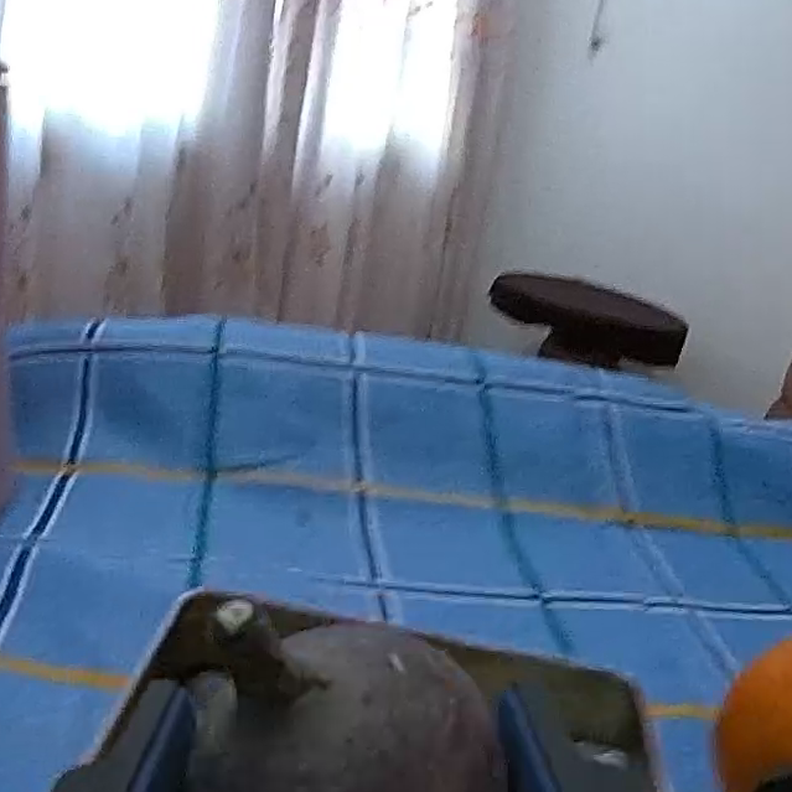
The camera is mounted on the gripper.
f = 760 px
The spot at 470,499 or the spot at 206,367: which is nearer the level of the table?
The spot at 470,499 is lower.
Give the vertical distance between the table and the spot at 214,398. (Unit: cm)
It's 3 cm up.
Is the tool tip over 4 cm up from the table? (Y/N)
Y
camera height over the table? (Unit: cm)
The camera is at 18 cm.
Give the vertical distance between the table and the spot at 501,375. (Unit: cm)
It's 5 cm up.
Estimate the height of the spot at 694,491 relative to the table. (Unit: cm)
Its height is 2 cm.
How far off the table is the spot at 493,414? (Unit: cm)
It's 4 cm up.
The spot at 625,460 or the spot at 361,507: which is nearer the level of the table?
It's the spot at 361,507.
